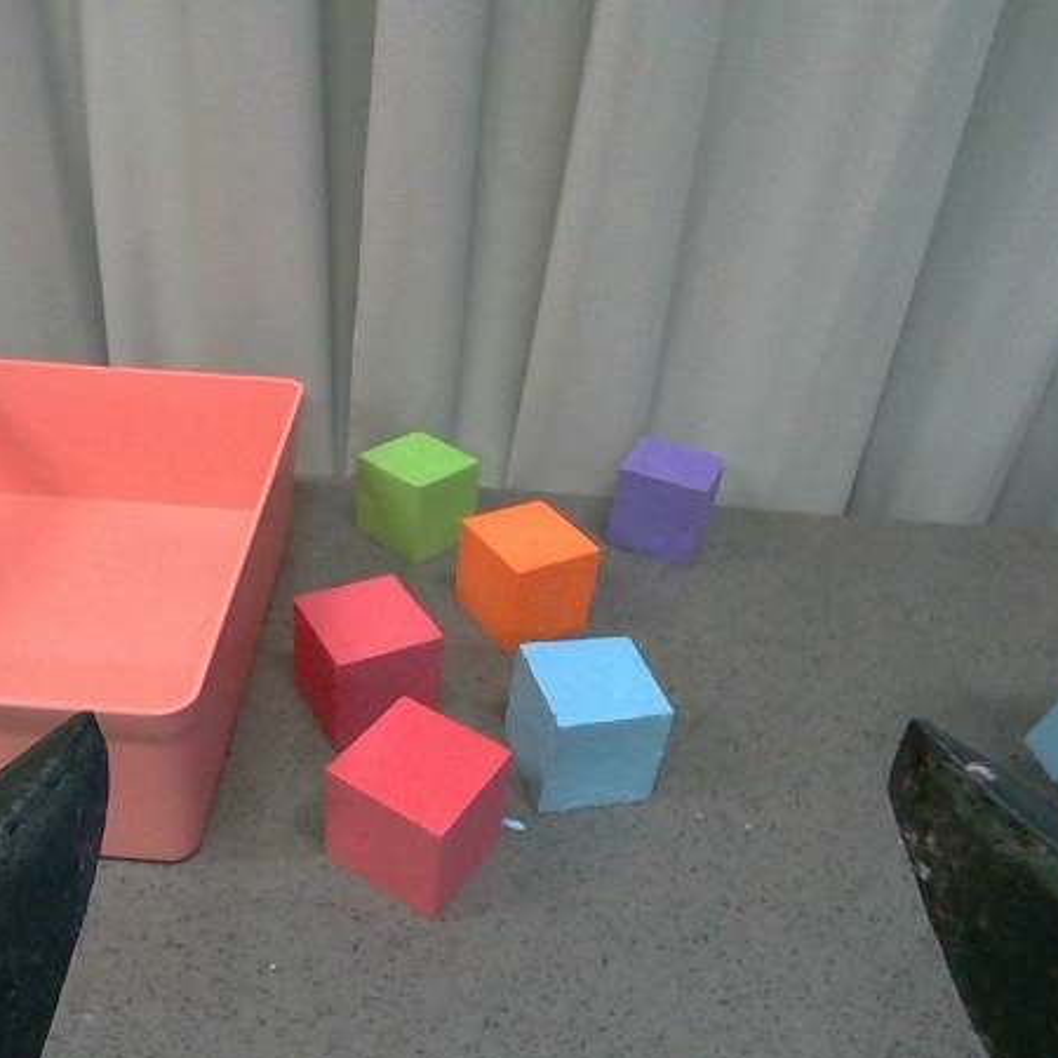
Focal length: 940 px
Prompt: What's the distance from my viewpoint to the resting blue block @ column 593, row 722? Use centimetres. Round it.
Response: about 43 centimetres

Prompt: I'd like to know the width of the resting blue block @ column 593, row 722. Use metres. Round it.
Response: about 0.09 metres

